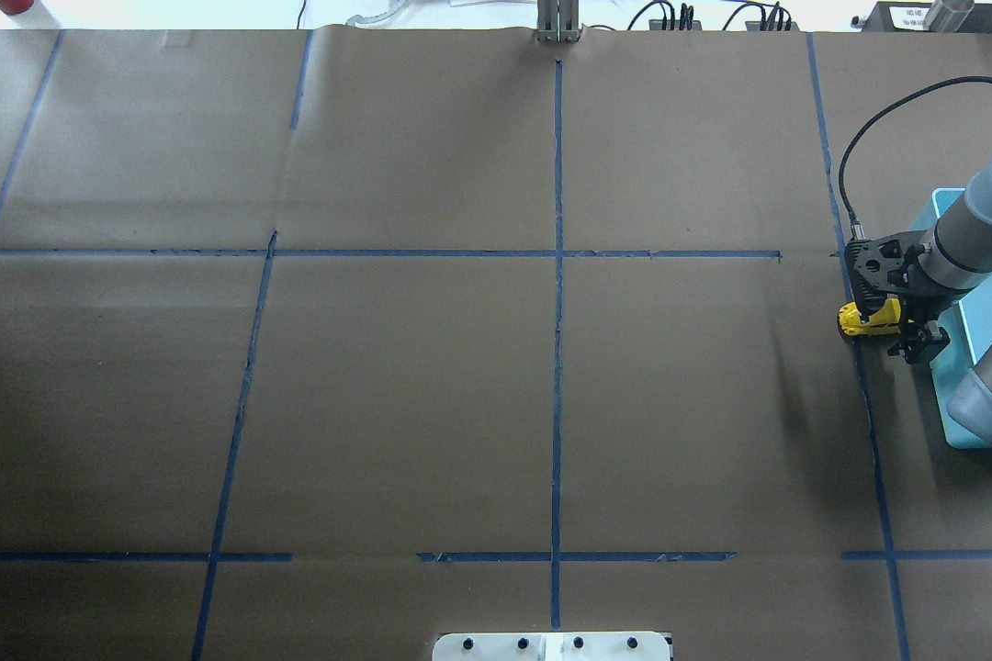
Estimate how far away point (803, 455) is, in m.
0.799
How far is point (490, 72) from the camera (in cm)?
101.2
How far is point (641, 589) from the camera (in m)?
0.743
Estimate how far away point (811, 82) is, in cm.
101.1
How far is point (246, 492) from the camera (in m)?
0.780
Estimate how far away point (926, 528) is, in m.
0.772
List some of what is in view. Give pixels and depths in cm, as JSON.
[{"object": "red cylinder object", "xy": [7, 6], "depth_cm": 116.6}, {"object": "aluminium frame post", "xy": [558, 21], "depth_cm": 99.2}]
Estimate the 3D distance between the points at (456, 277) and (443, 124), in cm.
25.8
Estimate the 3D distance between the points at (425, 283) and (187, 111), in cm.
47.8
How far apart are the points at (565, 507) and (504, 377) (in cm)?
18.1
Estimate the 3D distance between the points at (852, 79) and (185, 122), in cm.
103.3
